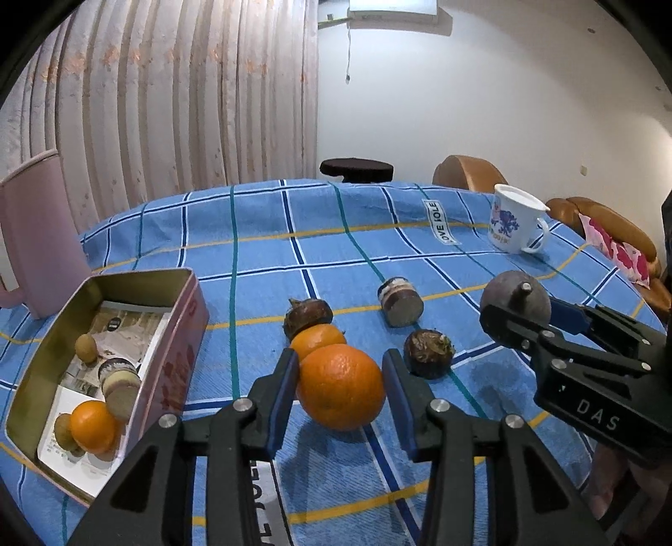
The picture puts the spot at (124, 333) at a depth of 7.2 in.
From the lens, the spot at (211, 200) is about 13.1 in away.
The camera is separated from the spot at (130, 390) by 4.6 in.
